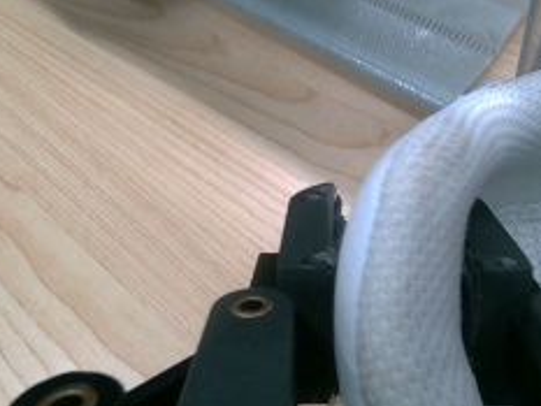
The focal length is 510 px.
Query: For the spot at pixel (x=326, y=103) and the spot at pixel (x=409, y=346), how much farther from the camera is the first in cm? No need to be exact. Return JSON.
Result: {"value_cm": 11}
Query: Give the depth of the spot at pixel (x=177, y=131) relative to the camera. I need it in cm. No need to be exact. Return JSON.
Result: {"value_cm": 20}
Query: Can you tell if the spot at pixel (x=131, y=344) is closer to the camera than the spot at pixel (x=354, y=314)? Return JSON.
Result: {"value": false}
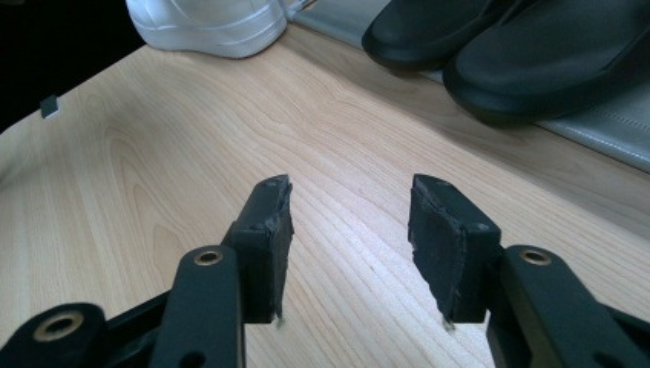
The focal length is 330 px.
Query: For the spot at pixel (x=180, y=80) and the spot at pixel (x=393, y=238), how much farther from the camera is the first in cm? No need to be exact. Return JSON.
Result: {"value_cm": 18}
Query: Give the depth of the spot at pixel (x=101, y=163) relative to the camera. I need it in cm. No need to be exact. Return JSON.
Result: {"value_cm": 32}
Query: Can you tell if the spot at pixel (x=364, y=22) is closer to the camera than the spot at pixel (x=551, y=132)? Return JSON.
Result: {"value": false}
